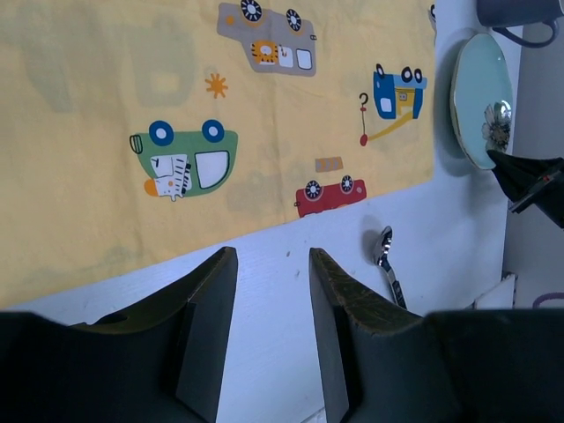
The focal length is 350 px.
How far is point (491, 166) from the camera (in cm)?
53.9
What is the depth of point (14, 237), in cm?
20.6
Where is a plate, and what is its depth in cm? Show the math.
Pixel: (480, 87)
Endpoints: (481, 33), (481, 168)
Apparent size = 168 - 33 = 135 px
True size ≈ 20.4 cm
Distance from the camera = focal length · true size / apparent size = 350 · 20.4 / 135 = 52.9 cm
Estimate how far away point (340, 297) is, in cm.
8.9
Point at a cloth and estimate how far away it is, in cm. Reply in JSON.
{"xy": [173, 128], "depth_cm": 25.6}
